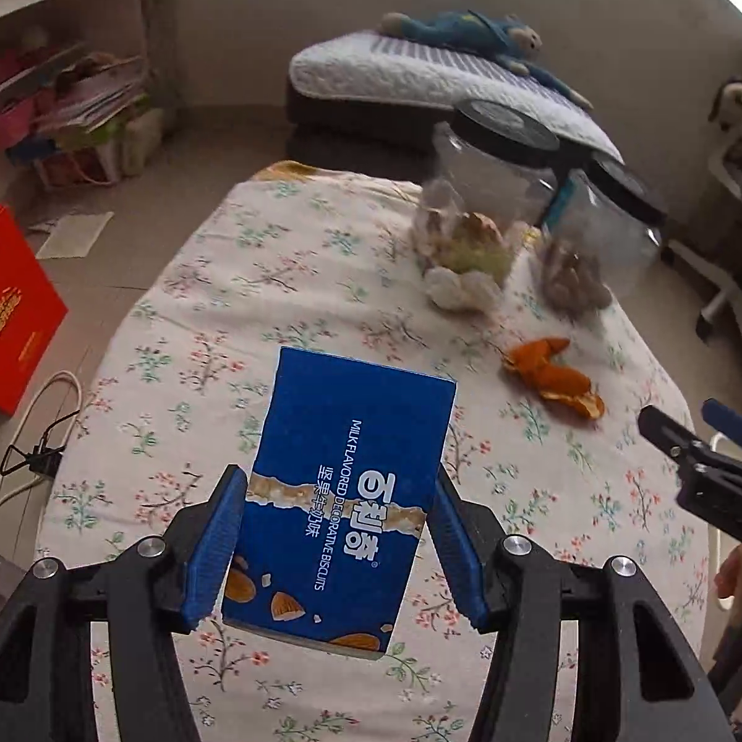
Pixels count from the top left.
**Question:** 2.9 cm: is the biscuit box at x=340, y=493 wider than that?
a. Yes
b. No
**Answer:** a. Yes

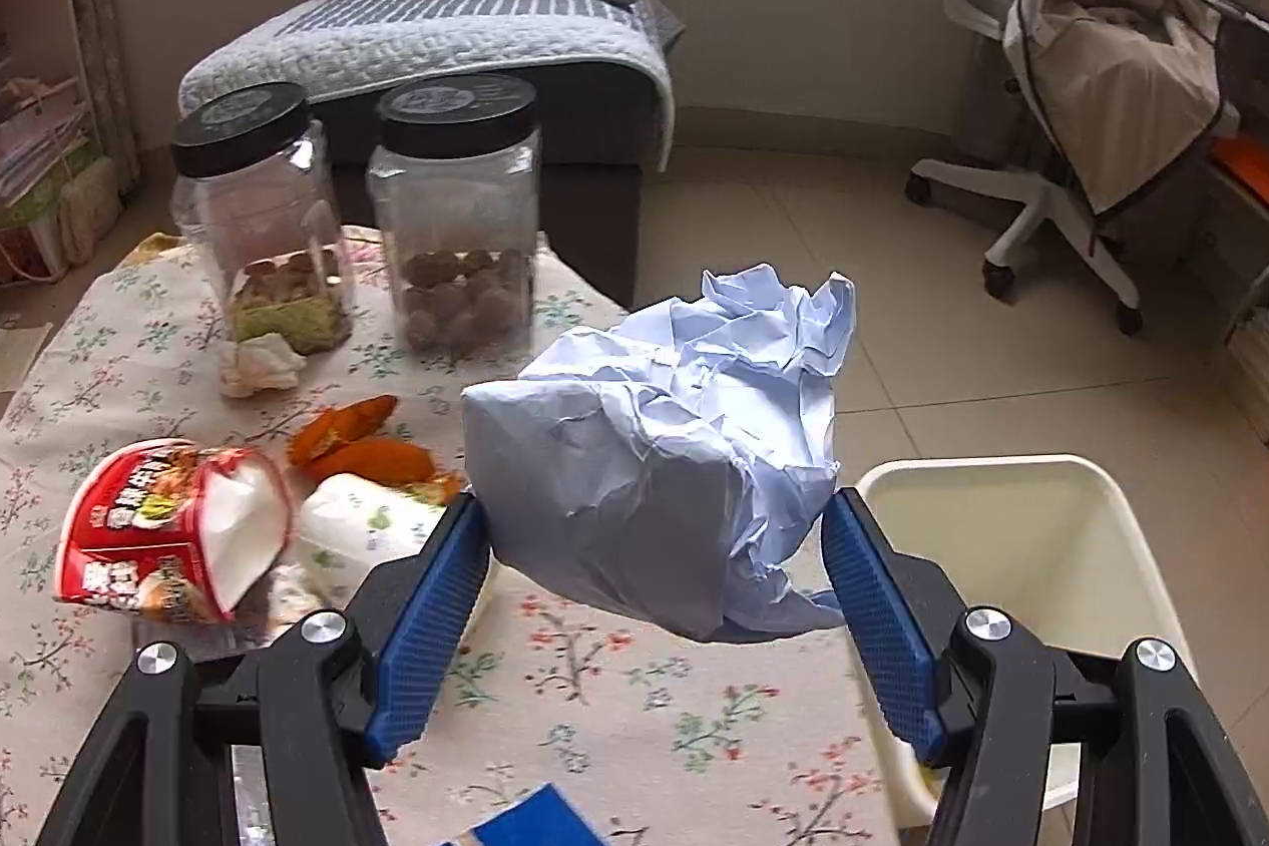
**Question:** 14 cm: is the paper at x=655, y=466 wider than that?
a. No
b. Yes
**Answer:** a. No

